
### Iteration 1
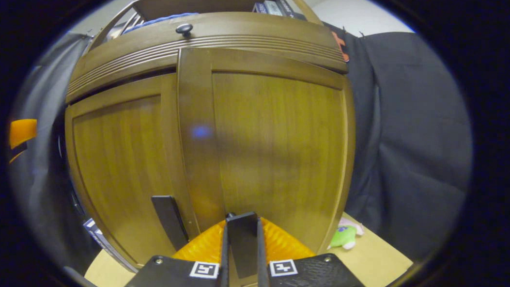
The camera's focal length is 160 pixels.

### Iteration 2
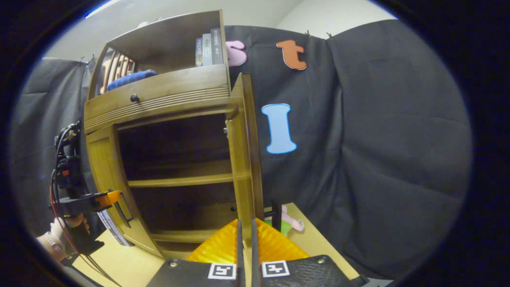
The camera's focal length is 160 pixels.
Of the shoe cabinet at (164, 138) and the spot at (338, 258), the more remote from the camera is the shoe cabinet at (164, 138).
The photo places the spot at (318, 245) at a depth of 43.2 centimetres.
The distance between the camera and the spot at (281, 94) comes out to 79.3 centimetres.
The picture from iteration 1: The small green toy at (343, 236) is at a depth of 36.6 centimetres.
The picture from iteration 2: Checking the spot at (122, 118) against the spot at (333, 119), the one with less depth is the spot at (122, 118).
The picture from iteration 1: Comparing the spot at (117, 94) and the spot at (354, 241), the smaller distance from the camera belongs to the spot at (117, 94).
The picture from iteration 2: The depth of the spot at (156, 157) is 62.4 centimetres.
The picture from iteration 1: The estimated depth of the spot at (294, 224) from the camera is 23.4 centimetres.
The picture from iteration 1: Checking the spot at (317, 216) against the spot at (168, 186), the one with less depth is the spot at (168, 186).
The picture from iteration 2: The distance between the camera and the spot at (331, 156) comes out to 85.5 centimetres.
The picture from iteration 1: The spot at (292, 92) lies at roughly 19.0 centimetres from the camera.
